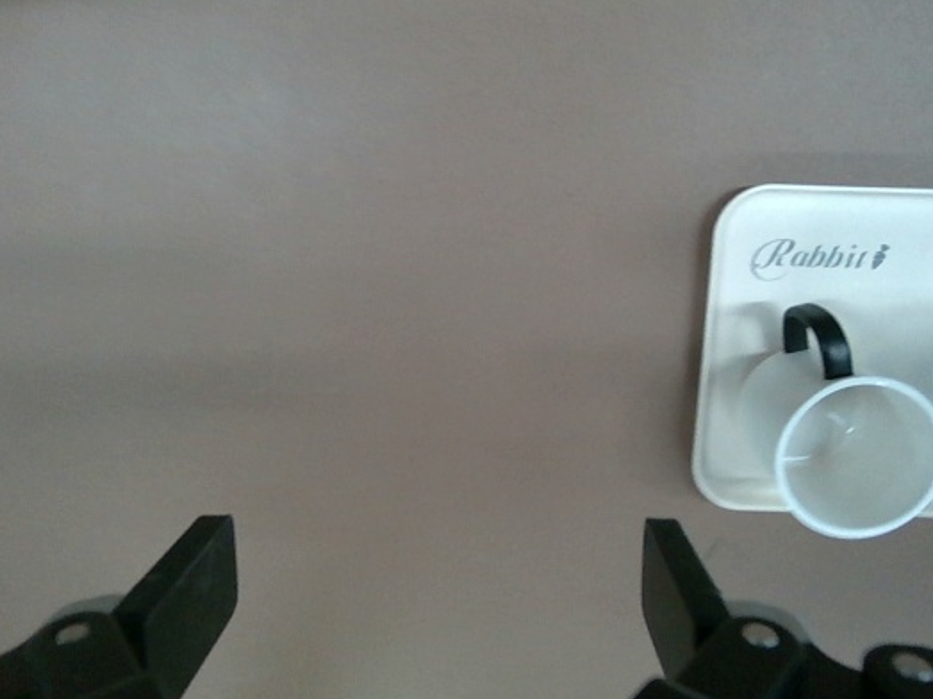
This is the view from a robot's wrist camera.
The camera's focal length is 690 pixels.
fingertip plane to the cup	28.5 cm.
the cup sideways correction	26.2 cm right.
